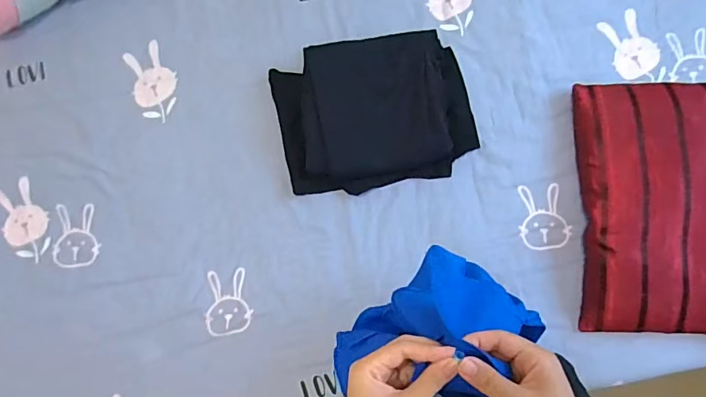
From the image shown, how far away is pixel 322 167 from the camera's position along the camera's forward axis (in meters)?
0.868

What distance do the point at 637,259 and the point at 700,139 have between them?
22.4 centimetres

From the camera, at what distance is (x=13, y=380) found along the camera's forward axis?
0.895m

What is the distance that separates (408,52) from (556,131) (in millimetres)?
304

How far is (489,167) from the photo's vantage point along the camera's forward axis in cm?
88.3

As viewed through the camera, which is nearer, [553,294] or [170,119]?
[553,294]

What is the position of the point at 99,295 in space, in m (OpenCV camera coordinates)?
(-0.467, 0.183, 0.934)

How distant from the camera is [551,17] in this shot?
2.947 feet

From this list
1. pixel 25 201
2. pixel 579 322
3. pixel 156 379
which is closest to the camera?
pixel 579 322

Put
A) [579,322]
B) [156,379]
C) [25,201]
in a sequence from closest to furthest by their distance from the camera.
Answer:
[579,322] → [156,379] → [25,201]

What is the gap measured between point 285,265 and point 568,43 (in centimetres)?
66.4

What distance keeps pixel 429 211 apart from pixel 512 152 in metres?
0.187

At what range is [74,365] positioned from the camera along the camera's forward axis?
906 mm

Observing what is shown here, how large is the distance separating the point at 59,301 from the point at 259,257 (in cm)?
37.4

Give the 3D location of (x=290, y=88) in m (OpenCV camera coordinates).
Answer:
(-0.109, -0.198, 0.902)

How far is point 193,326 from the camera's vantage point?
903 mm

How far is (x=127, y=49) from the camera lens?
39.84 inches

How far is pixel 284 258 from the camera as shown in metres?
0.899

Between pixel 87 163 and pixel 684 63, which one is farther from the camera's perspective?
pixel 87 163

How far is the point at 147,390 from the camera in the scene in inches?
35.16

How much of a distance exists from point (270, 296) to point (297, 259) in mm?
83

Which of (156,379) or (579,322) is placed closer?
(579,322)

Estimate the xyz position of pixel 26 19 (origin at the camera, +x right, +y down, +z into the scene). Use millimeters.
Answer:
(-621, -342, 999)
